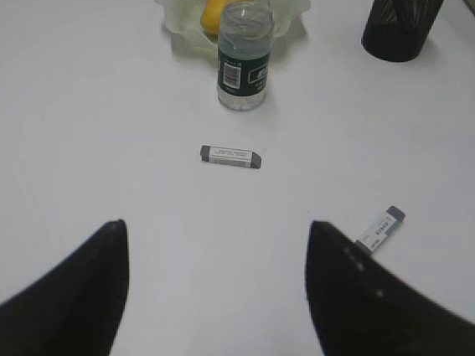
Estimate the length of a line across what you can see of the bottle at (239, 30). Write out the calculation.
Actual size: about 5.4 cm
Edges: (220, 29), (272, 33)
Size in the image = sqrt((272 - 220)^2 + (33 - 29)^2) = 52 px
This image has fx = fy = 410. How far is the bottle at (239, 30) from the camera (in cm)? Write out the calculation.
Depth = focal length * actual size / size in the image = 410 * 5.4 / 52 = 42.6 cm
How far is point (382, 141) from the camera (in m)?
0.46
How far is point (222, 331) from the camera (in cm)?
32.8
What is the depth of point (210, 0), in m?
0.57
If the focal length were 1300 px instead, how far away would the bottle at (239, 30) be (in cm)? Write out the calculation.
Depth = focal length * actual size / size in the image = 1300 * 5.4 / 52 = 135.0 cm
